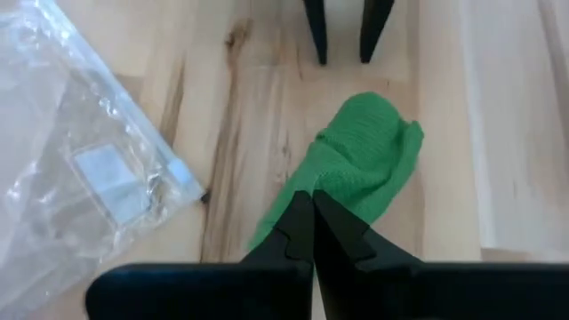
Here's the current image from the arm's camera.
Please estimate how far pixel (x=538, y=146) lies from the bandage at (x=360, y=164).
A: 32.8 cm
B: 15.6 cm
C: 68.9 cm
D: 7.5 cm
B

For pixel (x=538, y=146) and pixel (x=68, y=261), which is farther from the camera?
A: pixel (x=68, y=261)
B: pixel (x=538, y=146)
B

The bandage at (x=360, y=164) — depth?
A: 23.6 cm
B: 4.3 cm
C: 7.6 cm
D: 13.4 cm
D

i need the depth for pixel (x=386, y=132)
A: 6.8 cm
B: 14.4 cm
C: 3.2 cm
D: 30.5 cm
B

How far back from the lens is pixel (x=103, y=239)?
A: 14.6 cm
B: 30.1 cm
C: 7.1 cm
A

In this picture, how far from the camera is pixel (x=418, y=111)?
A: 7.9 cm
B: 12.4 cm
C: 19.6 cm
C

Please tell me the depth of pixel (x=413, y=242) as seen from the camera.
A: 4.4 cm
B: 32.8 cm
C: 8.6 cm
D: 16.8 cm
D

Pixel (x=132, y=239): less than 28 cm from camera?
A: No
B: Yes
B

